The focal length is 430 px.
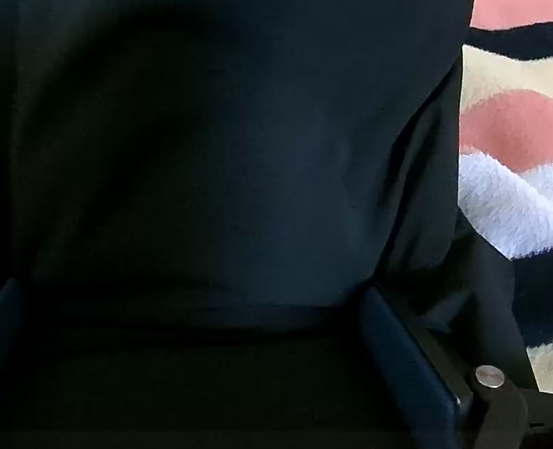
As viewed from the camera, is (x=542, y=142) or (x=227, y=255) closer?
(x=227, y=255)

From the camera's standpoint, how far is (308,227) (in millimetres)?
104

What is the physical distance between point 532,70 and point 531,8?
0.087 metres

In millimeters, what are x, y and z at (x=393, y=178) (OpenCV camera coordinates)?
(31, -11, 111)

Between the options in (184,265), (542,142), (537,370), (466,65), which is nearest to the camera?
(184,265)

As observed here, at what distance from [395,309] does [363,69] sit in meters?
0.058

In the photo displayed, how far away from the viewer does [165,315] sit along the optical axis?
10.1 centimetres

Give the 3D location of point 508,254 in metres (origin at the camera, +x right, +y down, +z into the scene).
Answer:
(0.085, 0.013, 0.141)

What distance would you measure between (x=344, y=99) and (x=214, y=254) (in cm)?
4.7

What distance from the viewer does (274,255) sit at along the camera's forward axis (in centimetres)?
10.3

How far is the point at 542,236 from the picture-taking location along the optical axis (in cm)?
14.0

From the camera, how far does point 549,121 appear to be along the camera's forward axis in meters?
0.171

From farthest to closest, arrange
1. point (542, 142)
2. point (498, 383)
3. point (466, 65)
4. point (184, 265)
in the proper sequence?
point (466, 65) > point (542, 142) > point (184, 265) > point (498, 383)

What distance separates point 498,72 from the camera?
0.639ft

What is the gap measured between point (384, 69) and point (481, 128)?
10.2 cm

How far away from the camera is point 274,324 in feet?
0.355

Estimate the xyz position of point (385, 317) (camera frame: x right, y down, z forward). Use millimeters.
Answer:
(27, 23, 103)

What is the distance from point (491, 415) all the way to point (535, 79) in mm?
194

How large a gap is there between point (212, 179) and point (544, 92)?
188mm

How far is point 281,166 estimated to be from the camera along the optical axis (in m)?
0.097

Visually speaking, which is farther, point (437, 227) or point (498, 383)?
point (437, 227)

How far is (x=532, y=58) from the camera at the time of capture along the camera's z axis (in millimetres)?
204
